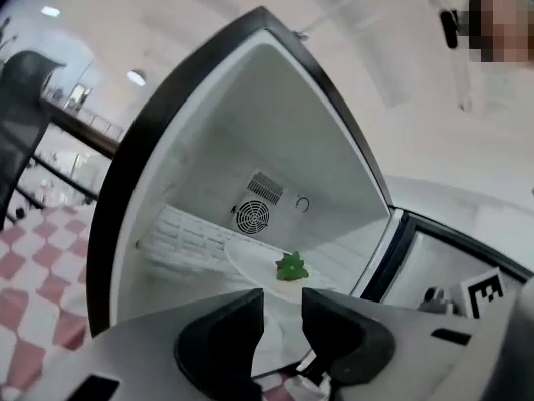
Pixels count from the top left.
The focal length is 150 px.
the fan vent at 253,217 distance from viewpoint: 33.5cm
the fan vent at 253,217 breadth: 7.8cm
